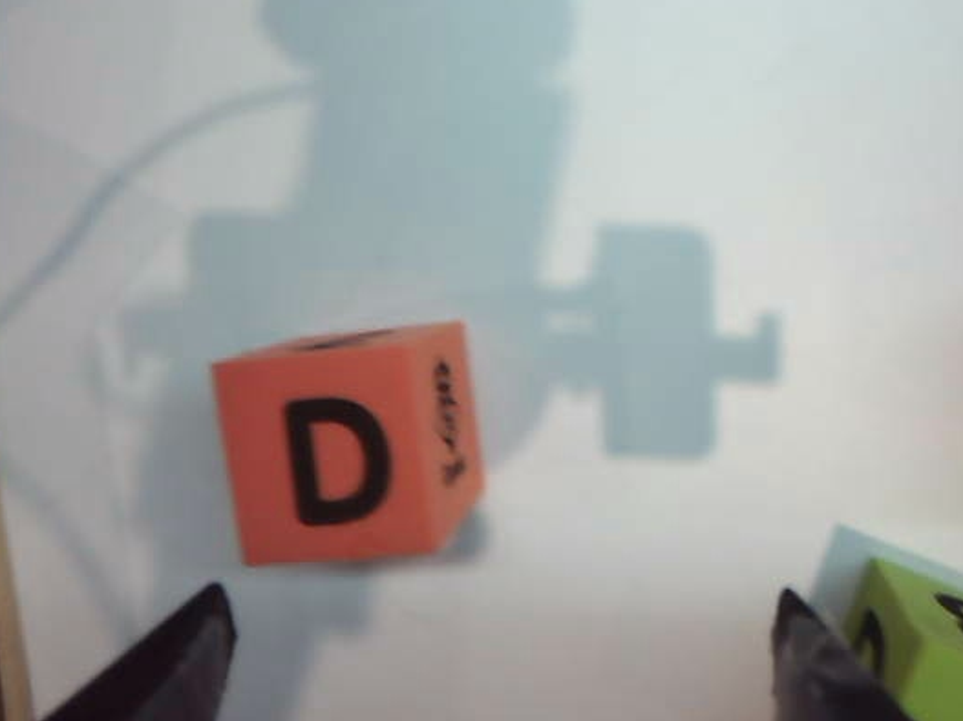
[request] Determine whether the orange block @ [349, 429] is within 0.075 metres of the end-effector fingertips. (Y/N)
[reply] N
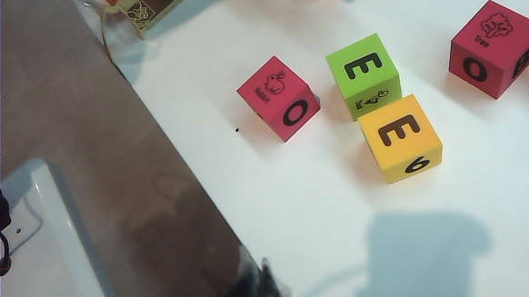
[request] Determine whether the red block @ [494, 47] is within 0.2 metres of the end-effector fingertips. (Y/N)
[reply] N
